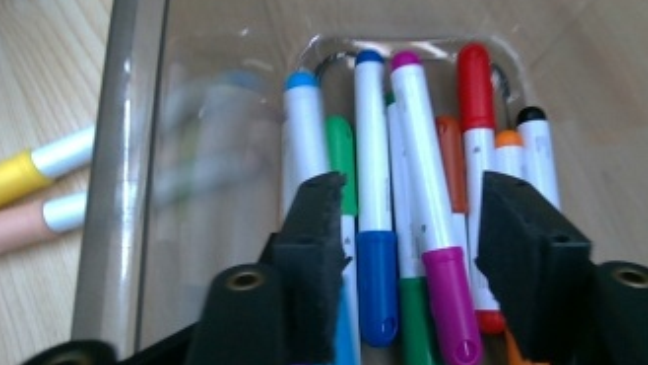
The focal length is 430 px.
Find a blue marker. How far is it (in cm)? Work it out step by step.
Location: (377, 237)
Edge pixels: (367, 50), (380, 345)
Span in the image = √((380 − 367)² + (345 − 50)²) = 295 px
Physical span ≈ 13.3 cm
Distance = focal length × physical span / span in the image = 430 × 13.3 / 295 = 19.4 cm
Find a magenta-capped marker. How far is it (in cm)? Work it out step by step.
Location: (453, 308)
Edge pixels: (432, 314), (470, 306)
Span in the image = √((470 − 432)² + (314 − 306)²) = 39 px
Physical span ≈ 1.5 cm
Distance = focal length × physical span / span in the image = 430 × 1.5 / 39 = 16.5 cm
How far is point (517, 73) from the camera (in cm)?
22.9
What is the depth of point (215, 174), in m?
0.200
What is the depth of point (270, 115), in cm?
21.0
